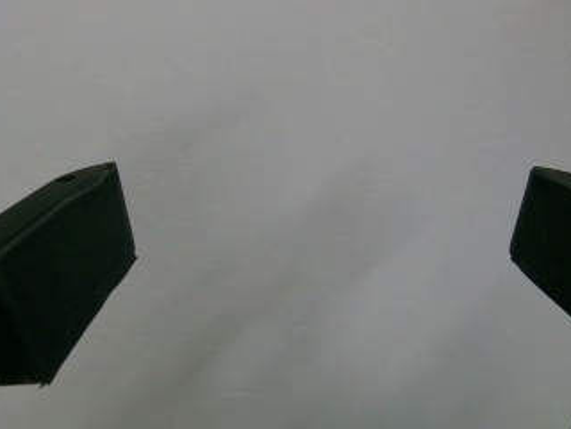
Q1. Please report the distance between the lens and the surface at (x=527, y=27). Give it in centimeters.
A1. 24.6cm

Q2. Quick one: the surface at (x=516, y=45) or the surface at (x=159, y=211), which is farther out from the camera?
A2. the surface at (x=516, y=45)

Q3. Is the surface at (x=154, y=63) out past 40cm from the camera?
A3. no

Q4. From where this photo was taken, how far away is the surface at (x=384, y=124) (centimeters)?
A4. 20.6cm

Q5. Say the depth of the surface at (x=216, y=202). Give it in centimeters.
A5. 18.0cm

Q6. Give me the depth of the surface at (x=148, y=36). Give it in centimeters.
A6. 21.9cm

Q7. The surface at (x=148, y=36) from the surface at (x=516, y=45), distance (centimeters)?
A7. 22.4cm

